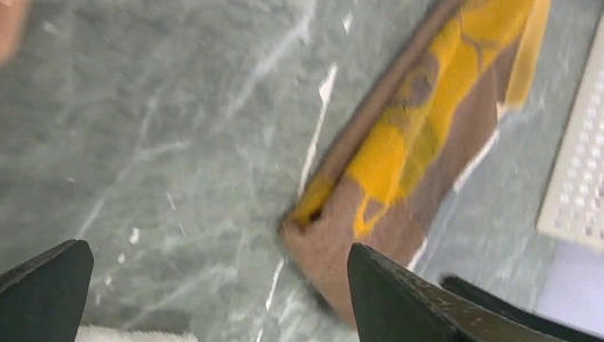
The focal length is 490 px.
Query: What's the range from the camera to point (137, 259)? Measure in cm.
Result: Roughly 20.5 centimetres from the viewpoint.
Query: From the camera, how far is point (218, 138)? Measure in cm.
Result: 22.7 centimetres from the camera.
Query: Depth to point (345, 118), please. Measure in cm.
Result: It's 29.8 centimetres away.
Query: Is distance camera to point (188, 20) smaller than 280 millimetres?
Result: yes
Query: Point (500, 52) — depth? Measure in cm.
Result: It's 35.7 centimetres away.
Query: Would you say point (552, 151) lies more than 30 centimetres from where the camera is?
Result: yes
